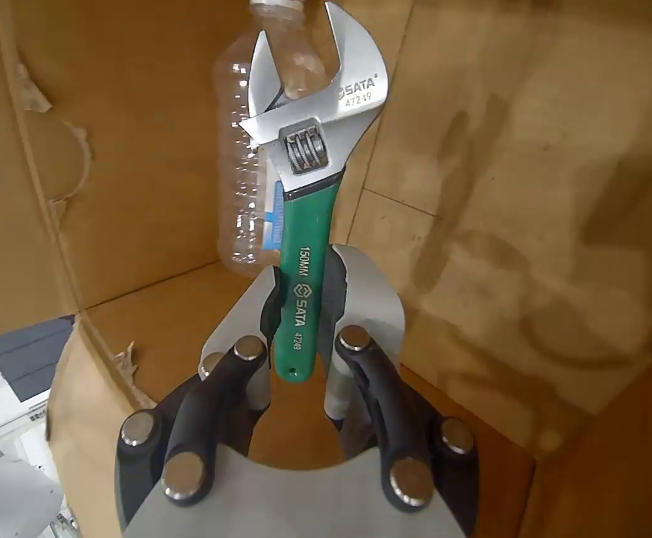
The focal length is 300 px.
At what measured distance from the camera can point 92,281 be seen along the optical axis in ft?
0.676

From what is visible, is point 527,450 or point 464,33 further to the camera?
point 527,450

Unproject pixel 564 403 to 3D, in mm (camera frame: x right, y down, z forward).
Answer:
(134, 76, 169)

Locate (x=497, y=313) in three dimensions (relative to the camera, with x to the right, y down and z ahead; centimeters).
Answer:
(9.8, 2.6, 17.9)

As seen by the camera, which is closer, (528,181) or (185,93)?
(528,181)

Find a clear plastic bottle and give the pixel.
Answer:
(241, 158)

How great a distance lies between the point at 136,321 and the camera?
21.1cm

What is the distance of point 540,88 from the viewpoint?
0.135 meters

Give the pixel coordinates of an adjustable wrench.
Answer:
(307, 158)

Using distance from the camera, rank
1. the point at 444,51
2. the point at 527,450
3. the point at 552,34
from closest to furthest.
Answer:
the point at 552,34, the point at 444,51, the point at 527,450

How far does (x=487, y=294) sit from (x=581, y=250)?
0.050 m

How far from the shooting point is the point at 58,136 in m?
0.155

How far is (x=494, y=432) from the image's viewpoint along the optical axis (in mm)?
198

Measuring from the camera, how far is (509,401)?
0.189 metres

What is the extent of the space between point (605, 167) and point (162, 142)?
0.813 ft

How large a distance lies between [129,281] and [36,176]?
9.6 centimetres

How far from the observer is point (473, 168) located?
0.537ft

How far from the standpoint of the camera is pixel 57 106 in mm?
149

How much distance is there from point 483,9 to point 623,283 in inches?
5.61
